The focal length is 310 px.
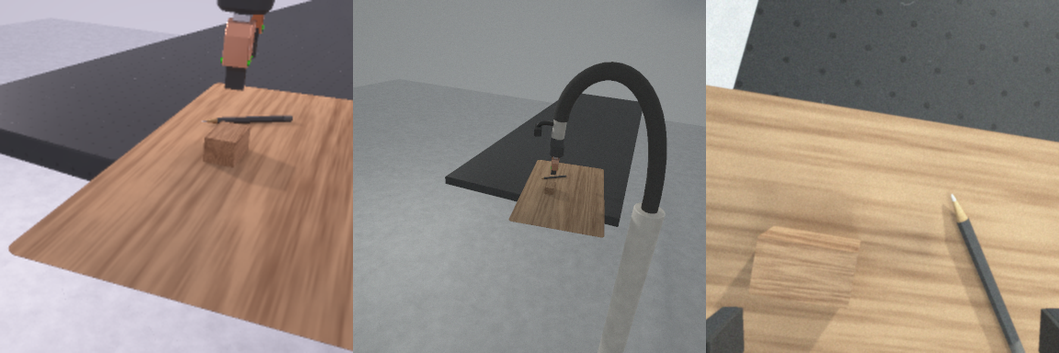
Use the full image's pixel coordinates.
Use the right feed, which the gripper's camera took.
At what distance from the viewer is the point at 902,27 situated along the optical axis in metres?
0.174

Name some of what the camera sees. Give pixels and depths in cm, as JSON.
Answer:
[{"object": "block", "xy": [804, 267], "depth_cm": 15.7}, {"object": "pencil", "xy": [987, 279], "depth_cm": 17.5}]

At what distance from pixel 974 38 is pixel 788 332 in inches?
7.81

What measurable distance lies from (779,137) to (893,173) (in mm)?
66

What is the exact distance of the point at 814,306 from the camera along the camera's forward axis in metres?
0.183

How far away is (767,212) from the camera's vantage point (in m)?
0.179

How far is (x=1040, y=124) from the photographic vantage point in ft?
0.584

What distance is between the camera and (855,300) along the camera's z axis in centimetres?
18.3

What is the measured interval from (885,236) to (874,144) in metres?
0.053

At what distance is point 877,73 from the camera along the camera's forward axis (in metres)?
0.176

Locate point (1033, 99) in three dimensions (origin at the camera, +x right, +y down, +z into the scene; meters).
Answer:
(0.087, -0.044, 0.177)

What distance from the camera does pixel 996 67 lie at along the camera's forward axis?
17.6cm

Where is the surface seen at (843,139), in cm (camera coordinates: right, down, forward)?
(-2.2, -2.1, 17.7)

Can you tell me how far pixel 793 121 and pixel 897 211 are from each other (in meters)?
0.077

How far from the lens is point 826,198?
0.588 feet
